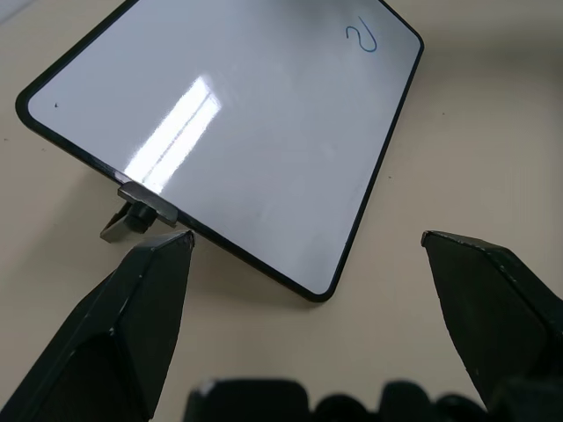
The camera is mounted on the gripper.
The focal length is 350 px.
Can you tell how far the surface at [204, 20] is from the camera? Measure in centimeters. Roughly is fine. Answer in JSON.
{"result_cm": 22}
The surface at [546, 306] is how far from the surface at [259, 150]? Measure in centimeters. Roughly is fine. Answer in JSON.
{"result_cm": 17}
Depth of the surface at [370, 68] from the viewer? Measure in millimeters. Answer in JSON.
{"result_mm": 287}
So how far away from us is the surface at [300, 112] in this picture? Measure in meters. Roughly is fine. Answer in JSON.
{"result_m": 0.24}
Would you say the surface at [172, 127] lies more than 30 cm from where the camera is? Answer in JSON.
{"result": false}
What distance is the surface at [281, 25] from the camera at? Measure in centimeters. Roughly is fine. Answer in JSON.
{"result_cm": 25}
